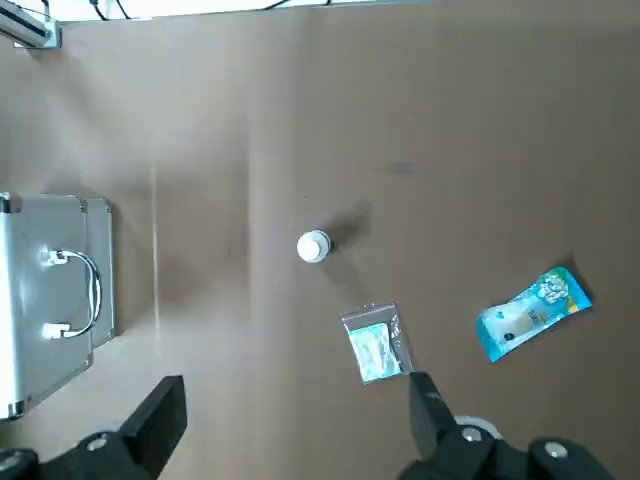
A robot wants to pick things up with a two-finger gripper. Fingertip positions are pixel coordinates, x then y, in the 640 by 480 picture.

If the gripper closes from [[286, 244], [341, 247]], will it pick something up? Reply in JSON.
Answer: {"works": true}

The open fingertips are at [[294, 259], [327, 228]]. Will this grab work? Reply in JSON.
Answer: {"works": true}

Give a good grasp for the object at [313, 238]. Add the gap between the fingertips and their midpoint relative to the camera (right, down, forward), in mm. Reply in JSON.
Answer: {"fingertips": [[301, 228], [326, 264]], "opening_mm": 64, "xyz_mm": [-10, 7, 572]}

